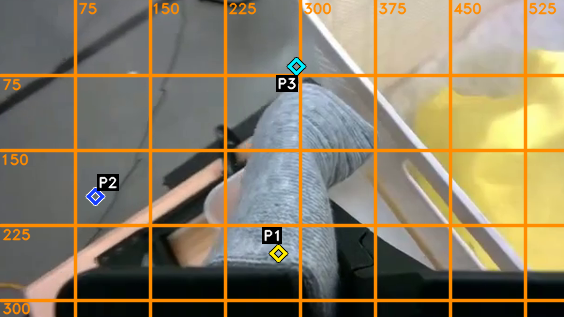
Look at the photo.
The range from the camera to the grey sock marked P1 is 2.5 inches.
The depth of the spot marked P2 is 48.7 inches.
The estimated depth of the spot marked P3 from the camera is 49.2 inches.
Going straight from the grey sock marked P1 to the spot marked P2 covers 55.6 inches.
